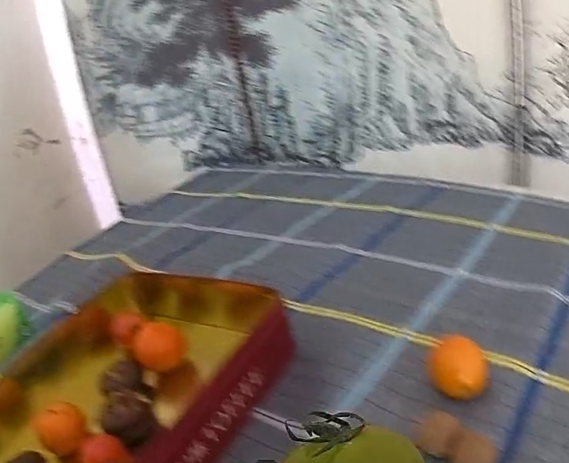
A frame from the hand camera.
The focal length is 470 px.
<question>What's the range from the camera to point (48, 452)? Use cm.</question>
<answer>About 28.5 centimetres</answer>
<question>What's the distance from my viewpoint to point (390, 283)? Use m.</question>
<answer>About 0.403 metres</answer>
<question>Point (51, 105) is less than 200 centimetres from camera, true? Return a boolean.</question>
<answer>True</answer>
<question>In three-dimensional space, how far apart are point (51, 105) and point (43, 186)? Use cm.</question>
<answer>About 22.0 centimetres</answer>
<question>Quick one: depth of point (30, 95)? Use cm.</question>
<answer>About 106.2 centimetres</answer>
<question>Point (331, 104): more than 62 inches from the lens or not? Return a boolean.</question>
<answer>False</answer>
